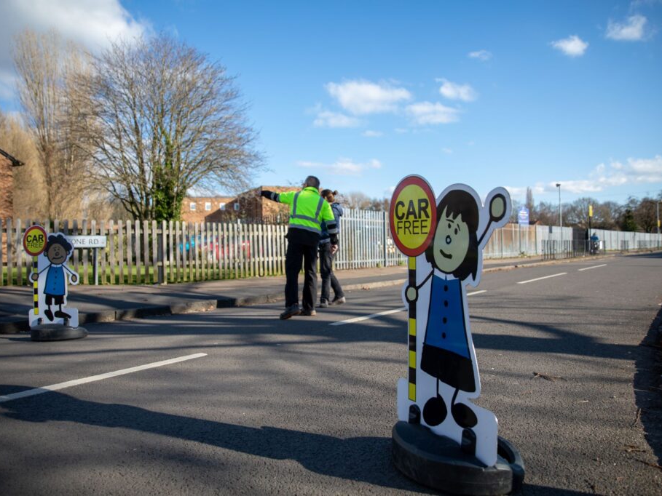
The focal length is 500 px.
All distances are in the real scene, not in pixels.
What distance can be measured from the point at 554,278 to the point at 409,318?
14.2 metres

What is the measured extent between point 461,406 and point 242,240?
13.4m

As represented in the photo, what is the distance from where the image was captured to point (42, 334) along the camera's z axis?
6116 millimetres

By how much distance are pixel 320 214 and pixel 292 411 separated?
15.0 ft

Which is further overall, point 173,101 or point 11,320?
point 173,101

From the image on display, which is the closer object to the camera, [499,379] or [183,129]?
[499,379]

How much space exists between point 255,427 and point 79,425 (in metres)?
1.15

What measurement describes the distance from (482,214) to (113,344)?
197 inches

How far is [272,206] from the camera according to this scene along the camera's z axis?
32.4 m

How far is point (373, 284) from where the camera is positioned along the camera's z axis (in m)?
13.8

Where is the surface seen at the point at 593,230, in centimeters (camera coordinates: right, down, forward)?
(2808, -191, 5239)

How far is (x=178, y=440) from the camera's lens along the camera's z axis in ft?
9.91

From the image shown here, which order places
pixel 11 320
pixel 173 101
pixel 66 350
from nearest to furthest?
pixel 66 350 → pixel 11 320 → pixel 173 101

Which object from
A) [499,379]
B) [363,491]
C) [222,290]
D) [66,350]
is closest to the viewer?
[363,491]

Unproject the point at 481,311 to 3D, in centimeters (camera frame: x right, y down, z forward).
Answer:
(252, 106, 822)

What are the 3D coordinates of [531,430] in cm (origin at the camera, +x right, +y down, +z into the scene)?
(127, 115, 311)

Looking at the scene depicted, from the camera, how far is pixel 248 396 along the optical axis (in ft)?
12.6

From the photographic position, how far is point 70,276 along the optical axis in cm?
655

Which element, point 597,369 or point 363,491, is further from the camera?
point 597,369

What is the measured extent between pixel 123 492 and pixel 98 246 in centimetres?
1110

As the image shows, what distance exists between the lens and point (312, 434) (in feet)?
10.1

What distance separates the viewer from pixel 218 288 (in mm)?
12190

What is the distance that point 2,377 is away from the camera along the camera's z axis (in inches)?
176
